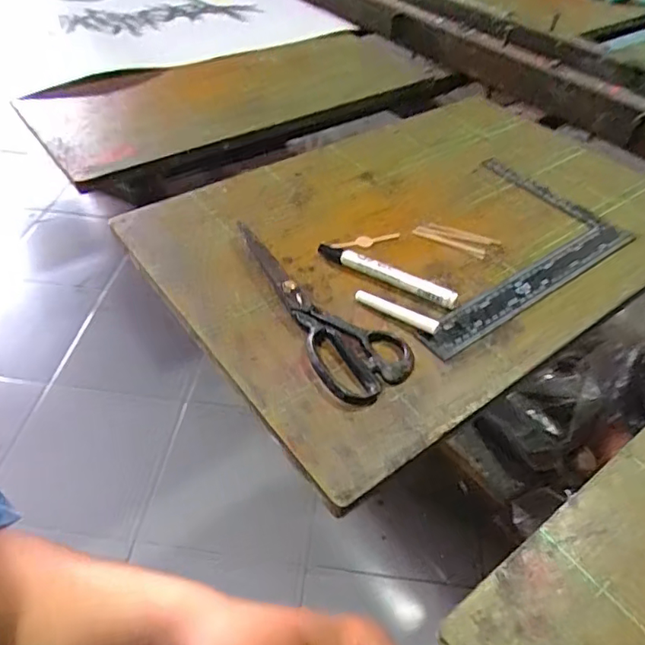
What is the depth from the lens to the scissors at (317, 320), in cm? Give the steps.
Edge pixels: (237, 225), (413, 354)
True span parallel to the image plane ≈ 19.7 cm
Span in pixels = √((413 − 237)² + (354 − 225)²) = 218 px
Focal length ≈ 540 px
Depth = focal length × true span / span in pixels = 540 × 19.7 / 218 = 48.8 cm
